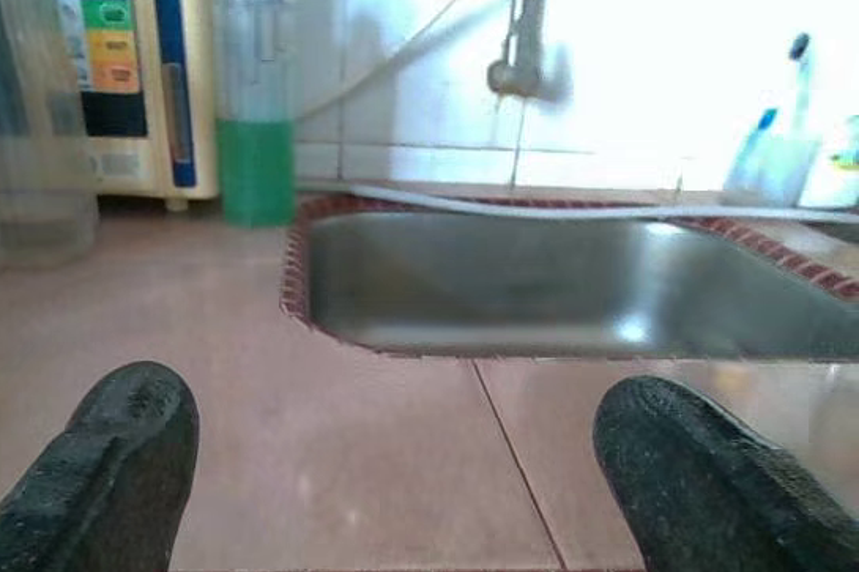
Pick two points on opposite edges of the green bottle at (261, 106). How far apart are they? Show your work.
Physical size ~ 5.3 cm
Edges: (218, 108), (289, 106)
Size in the image = sqrt((289 - 218)**2 + (108 - 106)**2) = 71 px
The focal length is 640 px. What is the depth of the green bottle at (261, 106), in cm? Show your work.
Depth = focal length * physical size / size in the image = 640 * 5.3 / 71 = 47.8 cm
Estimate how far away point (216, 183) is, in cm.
50.2
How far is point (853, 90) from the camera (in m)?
0.611
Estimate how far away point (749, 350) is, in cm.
55.7
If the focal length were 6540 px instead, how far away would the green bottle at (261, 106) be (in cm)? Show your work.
Depth = focal length * physical size / size in the image = 6540 * 5.3 / 71 = 488.2 cm
